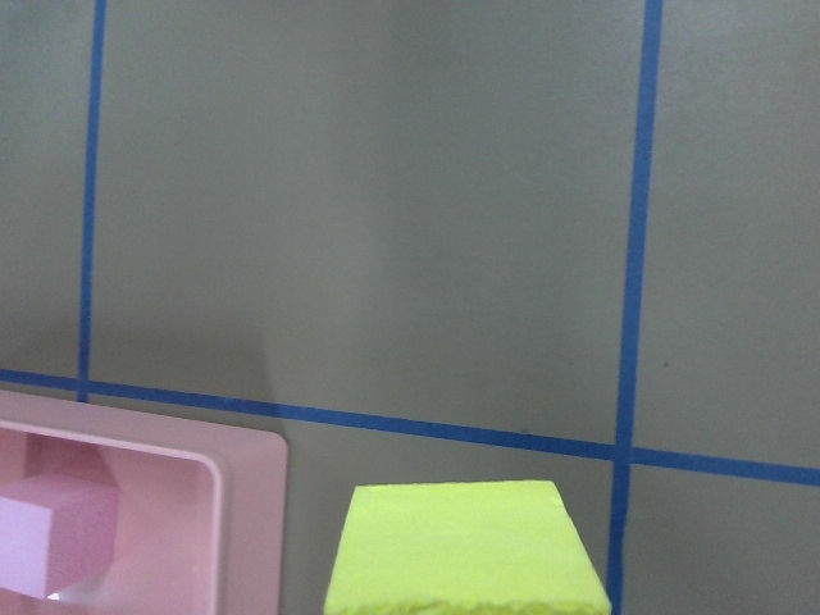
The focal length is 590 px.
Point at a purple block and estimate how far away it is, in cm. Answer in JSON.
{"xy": [58, 519], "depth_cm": 39.2}
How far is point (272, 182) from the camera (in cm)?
42.0
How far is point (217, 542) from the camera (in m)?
0.311
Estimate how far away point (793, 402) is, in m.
0.335
